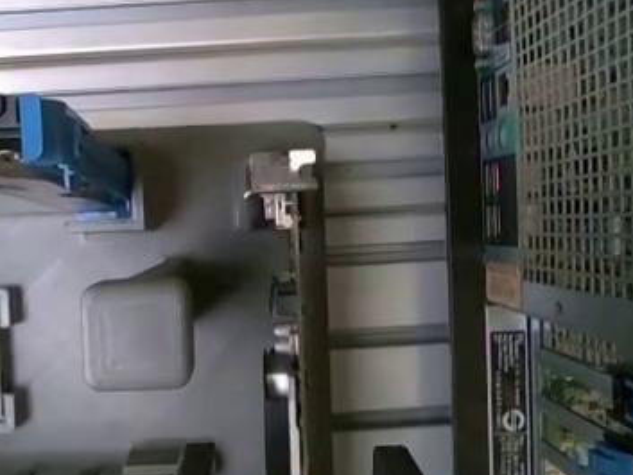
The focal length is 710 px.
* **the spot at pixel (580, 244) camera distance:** 9 inches
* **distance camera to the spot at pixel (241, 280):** 13 inches
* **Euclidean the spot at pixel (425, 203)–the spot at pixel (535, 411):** 4 inches
